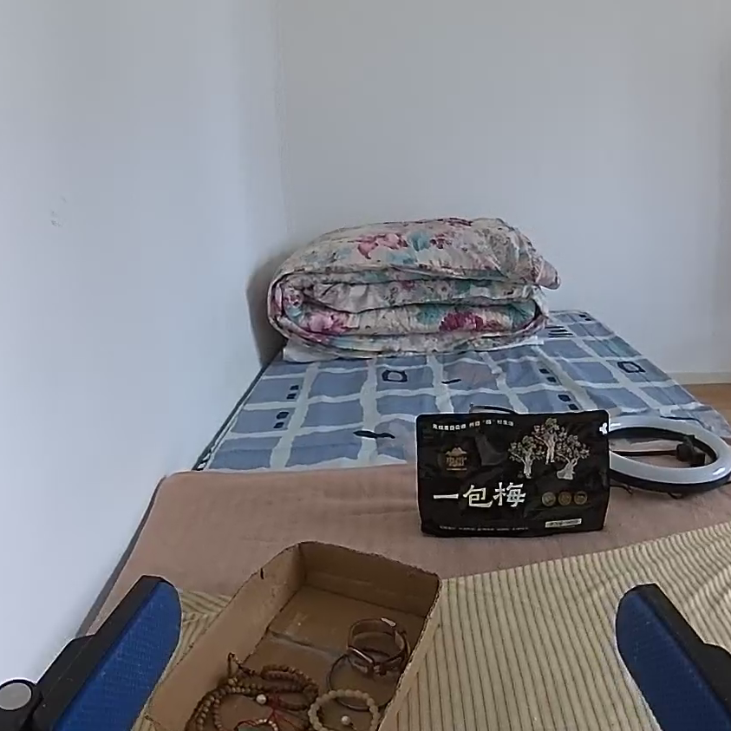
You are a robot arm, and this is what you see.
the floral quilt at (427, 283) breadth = 13.6 inches.
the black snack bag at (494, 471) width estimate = 5.9 inches.
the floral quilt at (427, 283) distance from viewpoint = 51.7 inches.
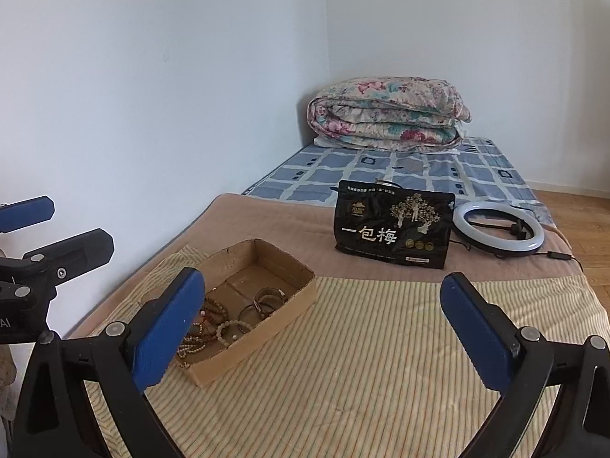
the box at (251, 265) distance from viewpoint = 21.3 inches.
